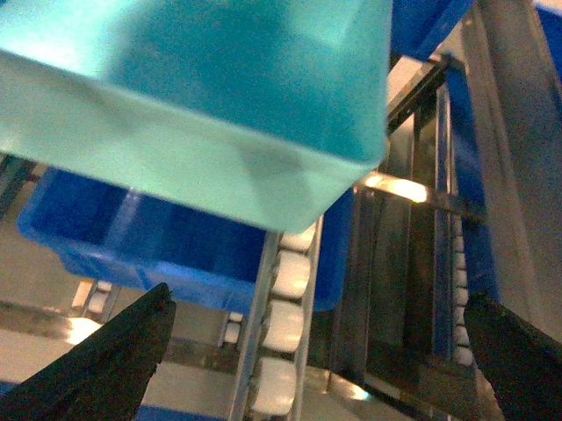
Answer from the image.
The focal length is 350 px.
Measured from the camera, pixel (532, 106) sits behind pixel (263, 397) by 15 centimeters.
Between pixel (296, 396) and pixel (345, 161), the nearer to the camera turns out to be pixel (345, 161).
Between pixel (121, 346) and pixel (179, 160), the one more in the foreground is pixel (121, 346).
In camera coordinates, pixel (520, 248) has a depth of 30 centimeters.
